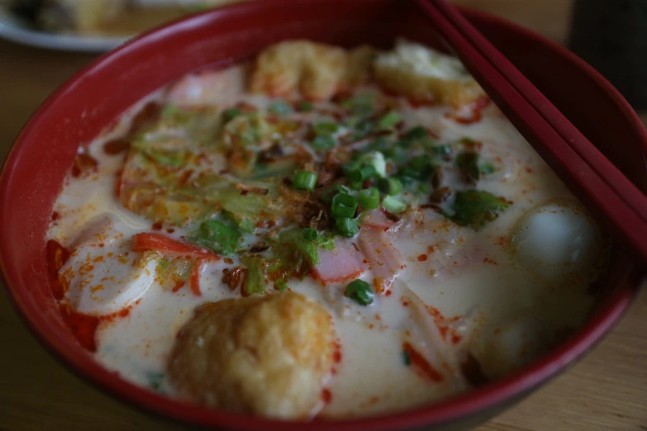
depth from camera for the steamed egg @ (557, 239)
Tell me briefly.
=> 25.8 centimeters or so.
How far from the camera would you say the spot at pixel (168, 326) is? Tell me briefly.
=> Roughly 24.8 centimeters from the viewpoint.
Which is at a greater distance from the camera, the sliced ham @ (381, 258) or the fried tofu puff @ (256, 355)? Tell me briefly.
=> The sliced ham is more distant.
Has the spot at pixel (265, 223) got more than 10 centimeters of space between it and the camera? (Y/N)
=> Y.
Estimate how far the soup @ (320, 239) lies from the sliced ham @ (381, 258) in the physical scene. Tell me briefly.
=> Roughly 1.9 centimeters in a straight line.
Which sits further from the lens, the spot at pixel (634, 78) or the soup @ (320, 239)? Tell me briefly.
=> It would be the spot at pixel (634, 78).
How far away does the green vegetable @ (476, 208) sit from the point where this was shot? Tell me briefly.
=> 27.4 centimeters, roughly.
